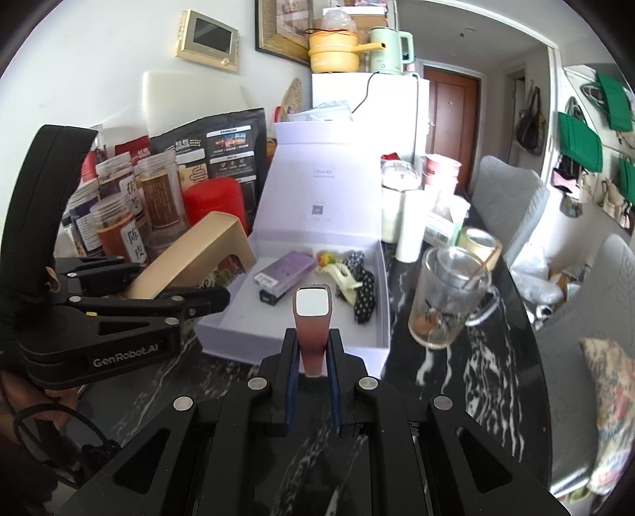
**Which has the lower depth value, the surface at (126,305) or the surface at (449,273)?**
the surface at (126,305)

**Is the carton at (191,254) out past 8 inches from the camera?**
no

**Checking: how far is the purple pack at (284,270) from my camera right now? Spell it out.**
fourteen inches

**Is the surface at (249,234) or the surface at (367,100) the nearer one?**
the surface at (249,234)

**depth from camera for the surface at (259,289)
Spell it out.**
fifteen inches

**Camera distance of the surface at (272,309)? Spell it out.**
thirteen inches

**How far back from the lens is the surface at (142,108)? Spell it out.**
thirteen inches

